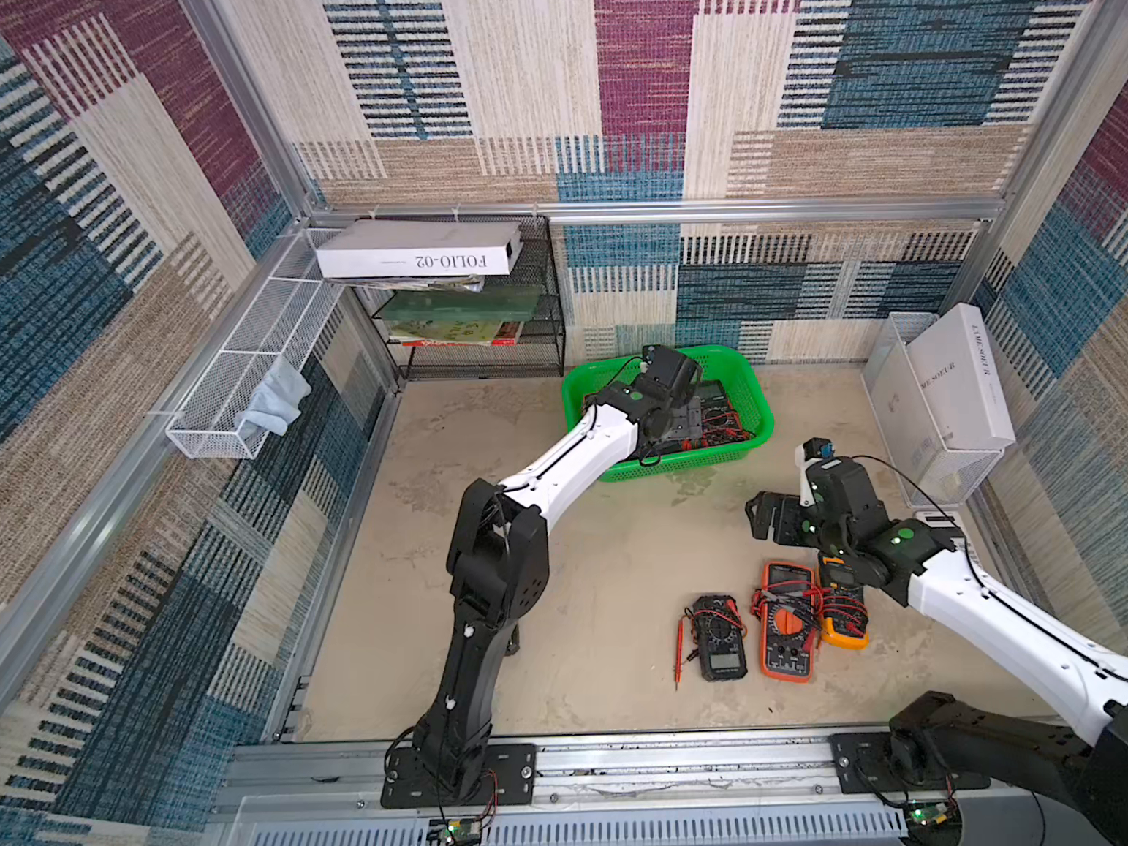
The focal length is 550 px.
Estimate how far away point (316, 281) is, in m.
0.817
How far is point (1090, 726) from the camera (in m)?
0.430
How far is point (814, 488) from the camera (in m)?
0.649
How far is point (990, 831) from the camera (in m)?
0.714
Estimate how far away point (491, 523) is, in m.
0.600
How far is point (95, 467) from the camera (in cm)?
58.4
